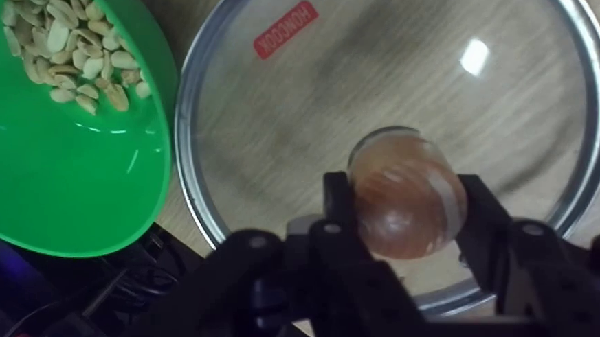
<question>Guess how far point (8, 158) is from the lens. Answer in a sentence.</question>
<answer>Point (8, 158) is at a depth of 10.0 inches.</answer>
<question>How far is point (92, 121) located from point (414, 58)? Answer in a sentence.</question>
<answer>Between point (92, 121) and point (414, 58), the distance is 6.8 inches.</answer>
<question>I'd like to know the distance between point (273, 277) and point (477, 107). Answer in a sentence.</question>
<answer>A straight line from point (273, 277) to point (477, 107) would be 5.5 inches long.</answer>
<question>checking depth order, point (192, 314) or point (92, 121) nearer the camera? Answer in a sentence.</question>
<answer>Between point (192, 314) and point (92, 121), the one closer to the camera is point (192, 314).</answer>
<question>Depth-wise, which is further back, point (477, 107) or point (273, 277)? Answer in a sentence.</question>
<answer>In this photo, of point (477, 107) and point (273, 277), the more distant one is point (477, 107).</answer>
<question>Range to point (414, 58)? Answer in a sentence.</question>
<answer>Point (414, 58) lies at roughly 8.4 inches from the camera.</answer>
